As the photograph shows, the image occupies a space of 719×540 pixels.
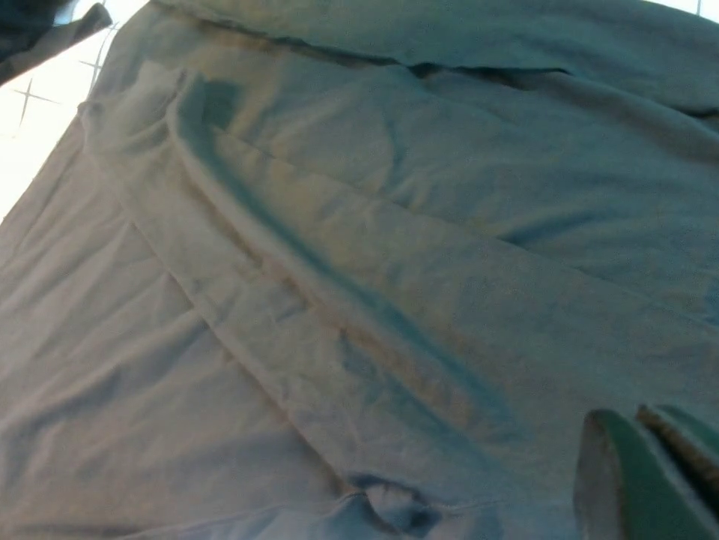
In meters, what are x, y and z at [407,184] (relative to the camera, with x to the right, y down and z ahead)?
(0.033, -0.058, 0.463)

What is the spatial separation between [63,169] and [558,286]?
15.72 inches

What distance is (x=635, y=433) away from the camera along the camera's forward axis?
0.097 metres

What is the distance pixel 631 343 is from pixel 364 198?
19.6cm

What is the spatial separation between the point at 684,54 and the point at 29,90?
0.520 metres

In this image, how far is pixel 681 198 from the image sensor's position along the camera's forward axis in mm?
411

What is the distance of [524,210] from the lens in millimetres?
431

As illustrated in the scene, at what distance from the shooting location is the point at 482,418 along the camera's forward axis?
1.198 feet

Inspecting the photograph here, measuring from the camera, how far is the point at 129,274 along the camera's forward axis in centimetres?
48.0

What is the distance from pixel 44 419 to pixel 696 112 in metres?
0.460

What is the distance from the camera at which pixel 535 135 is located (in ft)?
1.512

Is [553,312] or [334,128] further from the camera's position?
[334,128]

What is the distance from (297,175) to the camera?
49.0 cm

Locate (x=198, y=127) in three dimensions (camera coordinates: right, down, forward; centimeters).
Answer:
(-12.5, -11.0, 53.6)

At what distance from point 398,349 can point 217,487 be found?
128mm

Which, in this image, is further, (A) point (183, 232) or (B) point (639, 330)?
(A) point (183, 232)

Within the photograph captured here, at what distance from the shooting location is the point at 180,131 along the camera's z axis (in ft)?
1.739

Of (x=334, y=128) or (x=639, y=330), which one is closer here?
(x=639, y=330)

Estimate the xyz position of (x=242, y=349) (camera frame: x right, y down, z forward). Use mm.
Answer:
(-73, 49, 426)

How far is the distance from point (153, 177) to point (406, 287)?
0.226 m

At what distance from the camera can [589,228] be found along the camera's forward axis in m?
0.414
